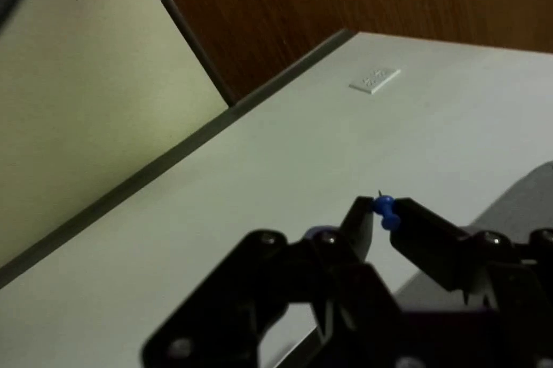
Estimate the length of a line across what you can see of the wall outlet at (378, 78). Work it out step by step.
True size ≈ 12.8 cm
Edges: (358, 89), (395, 69)
Size in pixels = √((395 − 358)² + (89 − 69)²) = 42 px
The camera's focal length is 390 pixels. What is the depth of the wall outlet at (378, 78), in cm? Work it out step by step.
Distance from the camera = focal length × true size / size in pixels = 390 × 12.8 / 42 = 118.9 cm
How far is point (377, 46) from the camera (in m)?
1.37
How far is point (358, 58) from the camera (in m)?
1.35
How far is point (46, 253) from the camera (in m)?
1.21
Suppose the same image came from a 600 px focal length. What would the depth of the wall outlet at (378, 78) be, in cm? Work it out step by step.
Distance from the camera = focal length × true size / size in pixels = 600 × 12.8 / 42 = 182.9 cm
